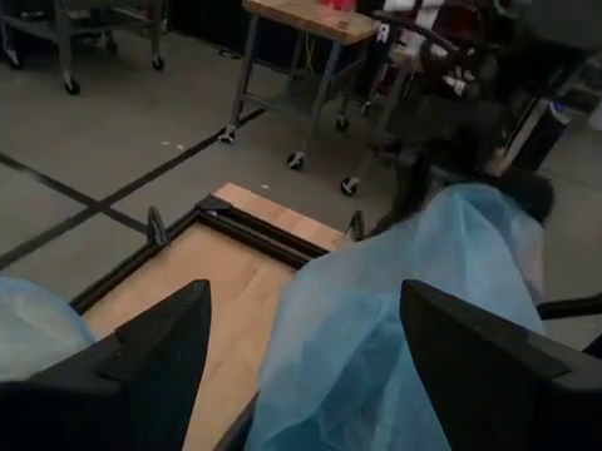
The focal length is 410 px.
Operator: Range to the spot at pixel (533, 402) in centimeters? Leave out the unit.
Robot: 6
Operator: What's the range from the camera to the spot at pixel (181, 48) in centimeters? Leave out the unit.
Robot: 437
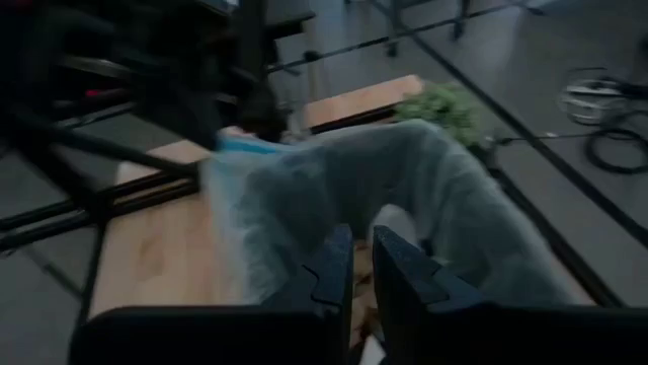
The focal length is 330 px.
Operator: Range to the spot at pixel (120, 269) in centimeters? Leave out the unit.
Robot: 58
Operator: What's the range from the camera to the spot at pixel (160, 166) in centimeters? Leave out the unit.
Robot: 62
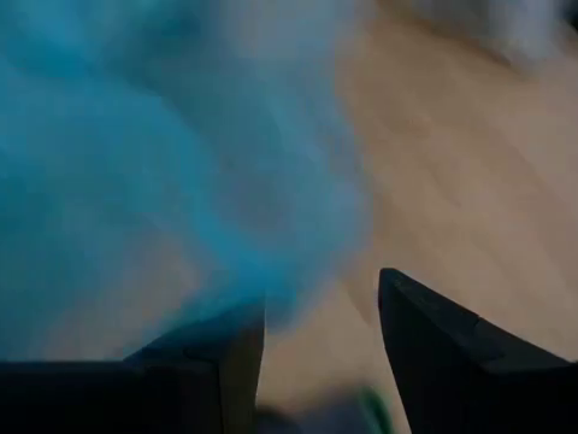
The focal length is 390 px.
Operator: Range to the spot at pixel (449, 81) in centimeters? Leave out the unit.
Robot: 46
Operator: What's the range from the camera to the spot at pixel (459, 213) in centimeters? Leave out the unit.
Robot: 40
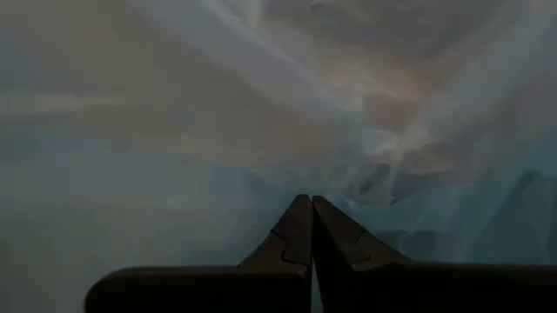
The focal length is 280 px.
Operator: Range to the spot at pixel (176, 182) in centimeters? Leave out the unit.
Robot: 12
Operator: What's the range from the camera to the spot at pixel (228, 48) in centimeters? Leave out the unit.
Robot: 12
